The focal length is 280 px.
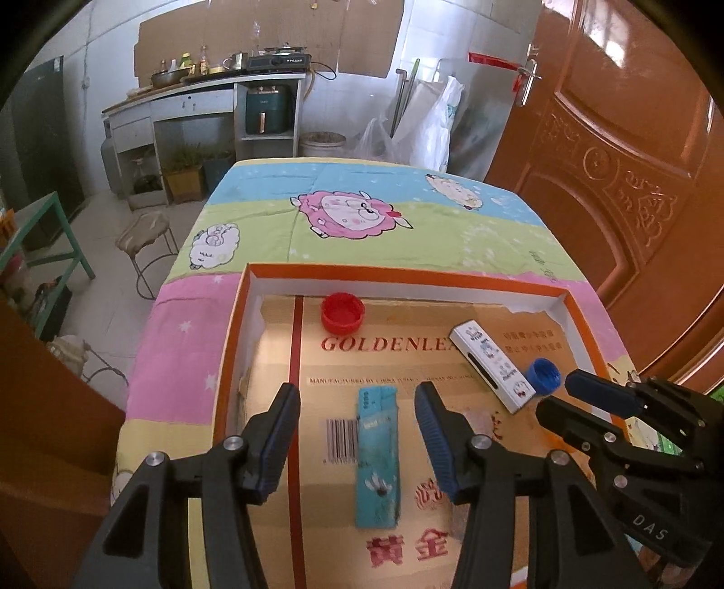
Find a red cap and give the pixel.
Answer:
(342, 310)

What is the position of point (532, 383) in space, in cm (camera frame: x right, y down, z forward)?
(13.0, 5.0, 17.6)

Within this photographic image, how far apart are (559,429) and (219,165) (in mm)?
1753

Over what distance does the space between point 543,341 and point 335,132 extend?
1860 millimetres

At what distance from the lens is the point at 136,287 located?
960 millimetres

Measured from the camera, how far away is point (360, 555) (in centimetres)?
11.0

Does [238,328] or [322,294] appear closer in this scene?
[238,328]

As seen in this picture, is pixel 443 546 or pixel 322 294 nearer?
pixel 443 546

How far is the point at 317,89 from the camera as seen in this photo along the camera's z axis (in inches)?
50.83

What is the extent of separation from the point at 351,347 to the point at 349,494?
0.317 feet

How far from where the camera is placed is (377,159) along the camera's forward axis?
1.045 m

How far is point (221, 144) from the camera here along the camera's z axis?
132.7 cm

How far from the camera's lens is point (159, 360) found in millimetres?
158

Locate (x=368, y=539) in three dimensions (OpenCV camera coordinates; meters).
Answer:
(0.004, 0.121, 0.116)

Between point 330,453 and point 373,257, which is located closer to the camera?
point 330,453

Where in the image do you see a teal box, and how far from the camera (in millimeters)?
(378,456), 133 millimeters

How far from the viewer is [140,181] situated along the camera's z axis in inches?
47.56

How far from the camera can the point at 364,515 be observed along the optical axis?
11.6 cm

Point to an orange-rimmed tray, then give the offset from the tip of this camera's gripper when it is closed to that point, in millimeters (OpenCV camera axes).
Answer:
[578, 320], offset (217, -32, 83)

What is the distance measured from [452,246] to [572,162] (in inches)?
23.80
